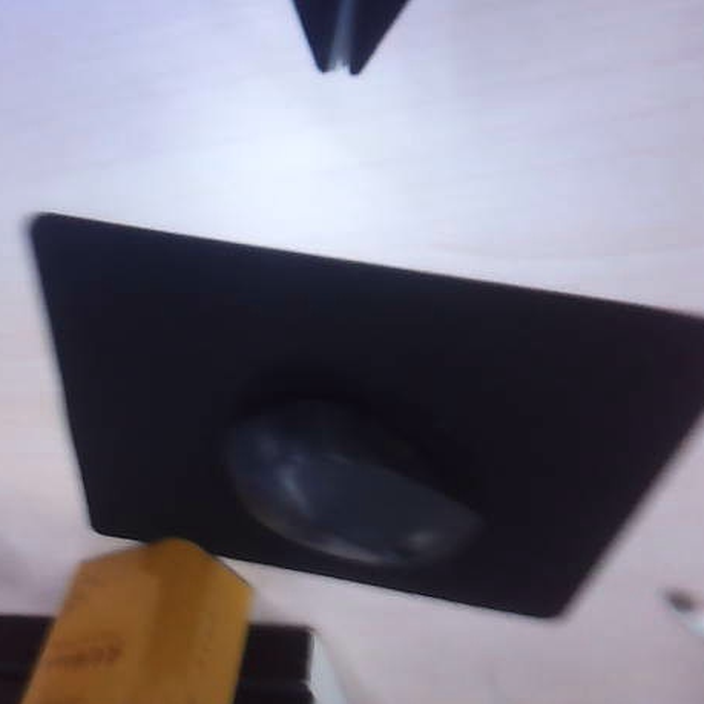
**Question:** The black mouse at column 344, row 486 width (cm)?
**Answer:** 5 cm

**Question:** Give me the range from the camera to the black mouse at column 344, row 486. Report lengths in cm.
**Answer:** 23 cm

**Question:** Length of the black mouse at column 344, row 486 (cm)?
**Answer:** 9 cm

